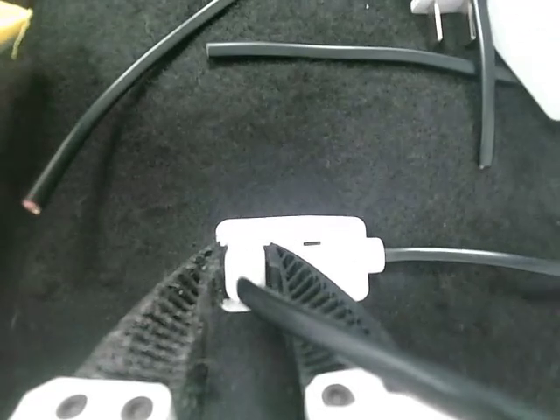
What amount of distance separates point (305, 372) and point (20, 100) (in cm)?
13.5

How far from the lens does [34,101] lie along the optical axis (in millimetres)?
143

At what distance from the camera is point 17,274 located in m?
0.141

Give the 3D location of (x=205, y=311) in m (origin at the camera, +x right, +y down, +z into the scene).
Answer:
(-0.017, 0.027, 0.100)

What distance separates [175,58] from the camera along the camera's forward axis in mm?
145

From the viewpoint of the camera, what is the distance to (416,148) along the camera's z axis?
0.485ft

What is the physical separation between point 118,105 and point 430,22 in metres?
0.119

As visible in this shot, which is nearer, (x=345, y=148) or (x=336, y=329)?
(x=336, y=329)

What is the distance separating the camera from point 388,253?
5.73 inches

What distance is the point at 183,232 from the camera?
0.470 ft

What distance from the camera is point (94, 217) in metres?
0.142

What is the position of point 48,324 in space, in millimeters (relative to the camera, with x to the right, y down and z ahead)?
(-80, 42, 141)

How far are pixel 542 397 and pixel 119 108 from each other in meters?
0.189

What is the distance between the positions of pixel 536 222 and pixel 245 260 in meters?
0.110

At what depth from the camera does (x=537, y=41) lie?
134 millimetres

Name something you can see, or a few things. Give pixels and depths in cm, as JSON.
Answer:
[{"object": "white plug", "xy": [319, 254], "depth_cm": 12.4}]

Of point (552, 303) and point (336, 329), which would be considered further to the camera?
point (552, 303)
